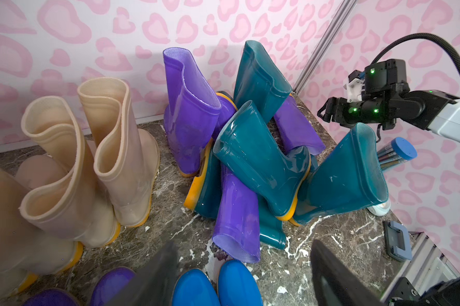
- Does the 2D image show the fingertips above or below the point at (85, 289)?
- In the 2D image, the fingertips are above the point at (85, 289).
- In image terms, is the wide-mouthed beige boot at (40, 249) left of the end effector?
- Yes
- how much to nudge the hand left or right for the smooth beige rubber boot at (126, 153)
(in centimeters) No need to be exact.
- Approximately 14 centimeters left.
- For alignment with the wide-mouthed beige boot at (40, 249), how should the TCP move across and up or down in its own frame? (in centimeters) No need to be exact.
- Move the gripper 29 centimeters left and 14 centimeters down.
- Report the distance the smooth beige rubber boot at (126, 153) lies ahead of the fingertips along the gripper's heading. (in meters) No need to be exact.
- 0.12 meters forward.
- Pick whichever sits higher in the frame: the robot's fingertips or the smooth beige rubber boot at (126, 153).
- In the frame, the smooth beige rubber boot at (126, 153) appears higher than the robot's fingertips.
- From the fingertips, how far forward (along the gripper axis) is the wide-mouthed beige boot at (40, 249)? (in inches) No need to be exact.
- 4 inches ahead.
